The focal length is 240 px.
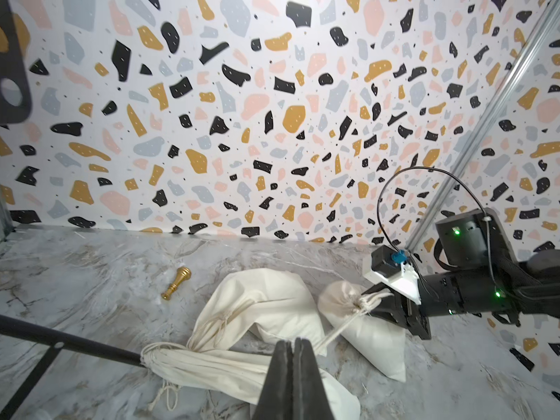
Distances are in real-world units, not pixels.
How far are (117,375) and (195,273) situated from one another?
21.0 centimetres

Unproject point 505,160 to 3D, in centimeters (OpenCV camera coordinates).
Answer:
(69.5, -14.4, 68.7)

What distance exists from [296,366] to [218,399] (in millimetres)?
355

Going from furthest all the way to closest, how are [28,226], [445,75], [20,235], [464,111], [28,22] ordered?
1. [464,111]
2. [445,75]
3. [28,226]
4. [20,235]
5. [28,22]

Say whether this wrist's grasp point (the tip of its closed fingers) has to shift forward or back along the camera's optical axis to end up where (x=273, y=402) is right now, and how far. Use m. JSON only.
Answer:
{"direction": "back", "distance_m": 0.032}

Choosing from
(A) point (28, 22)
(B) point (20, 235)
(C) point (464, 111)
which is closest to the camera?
(A) point (28, 22)

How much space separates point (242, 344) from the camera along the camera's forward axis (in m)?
0.41

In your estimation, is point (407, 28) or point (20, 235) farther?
point (407, 28)

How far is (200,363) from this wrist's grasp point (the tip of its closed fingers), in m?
0.24

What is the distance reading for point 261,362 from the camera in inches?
13.29

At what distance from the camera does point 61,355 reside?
344mm

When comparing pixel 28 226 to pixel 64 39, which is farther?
pixel 28 226

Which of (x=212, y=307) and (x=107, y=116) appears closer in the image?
(x=212, y=307)

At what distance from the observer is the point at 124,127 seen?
498 mm

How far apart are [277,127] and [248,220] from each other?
25.7cm

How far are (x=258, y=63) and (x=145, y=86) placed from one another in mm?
225

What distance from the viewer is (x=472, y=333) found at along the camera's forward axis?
0.59m

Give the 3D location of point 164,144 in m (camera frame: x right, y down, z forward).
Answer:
(-0.249, -0.131, 0.532)

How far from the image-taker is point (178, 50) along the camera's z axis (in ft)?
1.52

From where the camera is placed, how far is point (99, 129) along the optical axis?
0.49m

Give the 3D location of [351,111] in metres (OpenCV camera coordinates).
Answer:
(0.191, -0.242, 0.620)

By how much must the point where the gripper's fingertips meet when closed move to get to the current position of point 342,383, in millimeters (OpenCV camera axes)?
(107, 235, 310)

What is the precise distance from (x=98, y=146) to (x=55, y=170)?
0.10 meters

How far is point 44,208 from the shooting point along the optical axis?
52.7 centimetres

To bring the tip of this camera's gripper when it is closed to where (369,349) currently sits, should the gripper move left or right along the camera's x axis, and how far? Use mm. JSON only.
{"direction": "right", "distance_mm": 159}

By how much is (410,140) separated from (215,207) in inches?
24.08

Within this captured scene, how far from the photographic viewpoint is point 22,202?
51.1 centimetres
